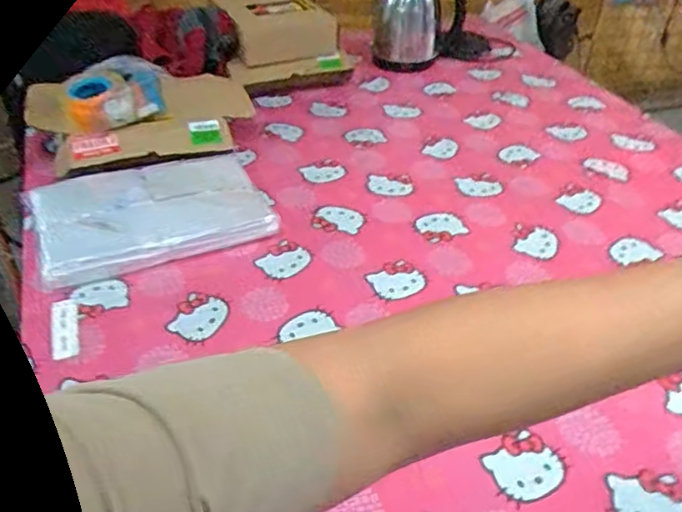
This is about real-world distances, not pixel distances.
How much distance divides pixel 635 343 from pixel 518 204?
782 millimetres

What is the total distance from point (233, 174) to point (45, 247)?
0.997 ft

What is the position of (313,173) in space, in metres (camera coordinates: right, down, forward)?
(-0.049, -0.145, 1.120)

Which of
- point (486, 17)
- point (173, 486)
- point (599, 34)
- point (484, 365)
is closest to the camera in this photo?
point (173, 486)

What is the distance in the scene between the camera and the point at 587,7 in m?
2.128

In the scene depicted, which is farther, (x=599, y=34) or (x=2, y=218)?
(x=599, y=34)

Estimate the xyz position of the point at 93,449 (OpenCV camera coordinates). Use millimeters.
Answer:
(-87, 68, 226)

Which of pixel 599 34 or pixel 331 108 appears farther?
pixel 599 34

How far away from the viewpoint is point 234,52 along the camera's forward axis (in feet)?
4.335

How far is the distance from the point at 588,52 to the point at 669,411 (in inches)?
76.82

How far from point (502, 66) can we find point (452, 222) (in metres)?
0.695

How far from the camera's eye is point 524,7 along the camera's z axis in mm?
1936

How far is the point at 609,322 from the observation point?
32.6 centimetres

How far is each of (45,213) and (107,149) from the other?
0.168 m

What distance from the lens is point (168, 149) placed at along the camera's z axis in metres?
1.111

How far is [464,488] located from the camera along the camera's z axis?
2.118 ft

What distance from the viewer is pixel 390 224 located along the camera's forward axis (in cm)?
102.9

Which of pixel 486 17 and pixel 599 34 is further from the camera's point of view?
pixel 599 34

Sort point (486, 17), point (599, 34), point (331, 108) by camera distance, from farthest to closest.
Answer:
point (599, 34), point (486, 17), point (331, 108)

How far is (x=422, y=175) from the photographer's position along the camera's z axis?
1161 mm

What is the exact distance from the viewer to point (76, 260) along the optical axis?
0.878 m

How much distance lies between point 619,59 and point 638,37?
153 millimetres

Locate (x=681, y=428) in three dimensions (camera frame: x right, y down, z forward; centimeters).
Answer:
(38.3, 19.3, 72.1)
